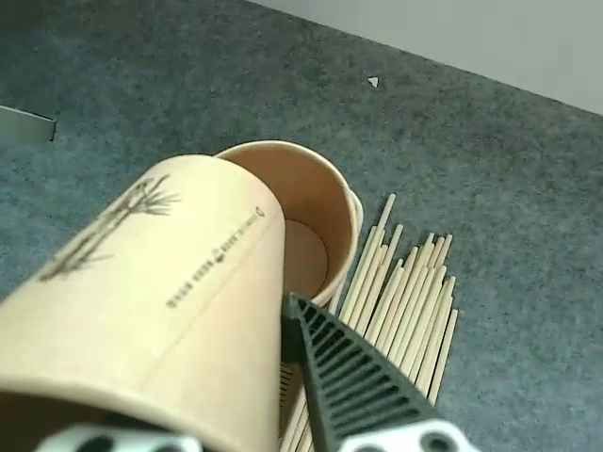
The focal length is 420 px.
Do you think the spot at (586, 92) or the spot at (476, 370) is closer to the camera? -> The spot at (476, 370).
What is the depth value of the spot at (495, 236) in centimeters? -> 37.0 cm.
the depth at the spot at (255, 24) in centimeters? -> 46.9 cm.
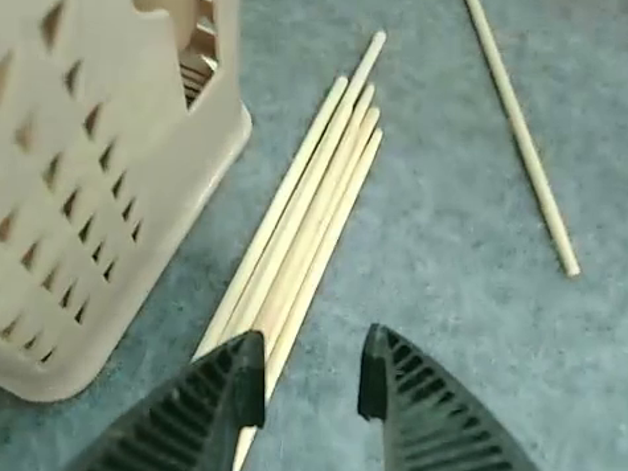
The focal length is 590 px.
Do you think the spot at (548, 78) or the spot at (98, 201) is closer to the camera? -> The spot at (98, 201).
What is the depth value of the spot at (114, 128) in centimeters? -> 16.0 cm.
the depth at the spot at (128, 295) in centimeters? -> 21.7 cm.
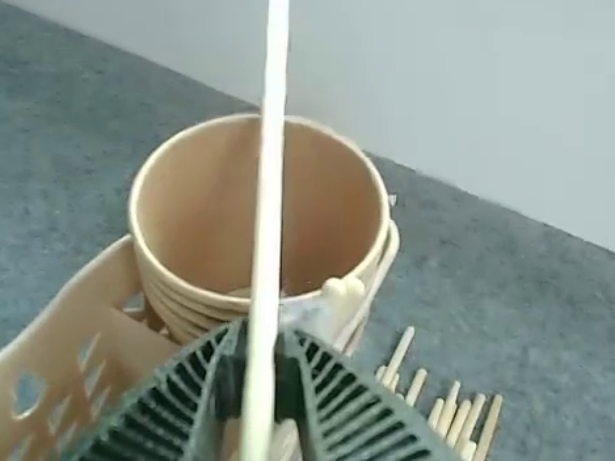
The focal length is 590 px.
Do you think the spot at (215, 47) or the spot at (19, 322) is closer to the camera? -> The spot at (19, 322).
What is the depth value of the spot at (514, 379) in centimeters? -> 35.4 cm.
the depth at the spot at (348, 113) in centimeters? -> 49.7 cm.
